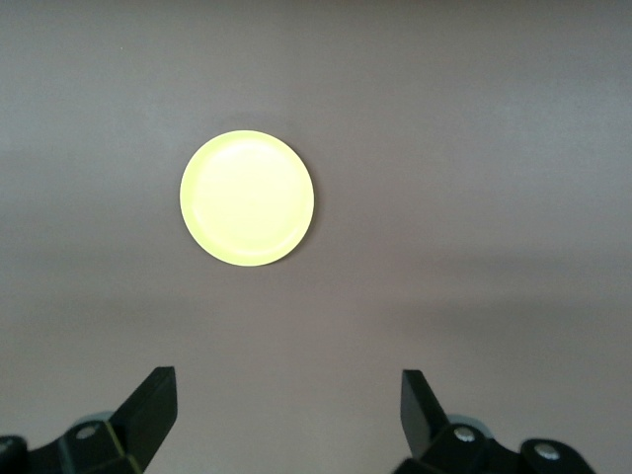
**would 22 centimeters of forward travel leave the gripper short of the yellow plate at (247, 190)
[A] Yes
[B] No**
[A] Yes

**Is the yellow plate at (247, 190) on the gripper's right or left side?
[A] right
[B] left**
[B] left

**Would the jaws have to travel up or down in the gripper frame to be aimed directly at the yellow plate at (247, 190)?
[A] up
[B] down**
[A] up

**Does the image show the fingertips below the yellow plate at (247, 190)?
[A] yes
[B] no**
[A] yes

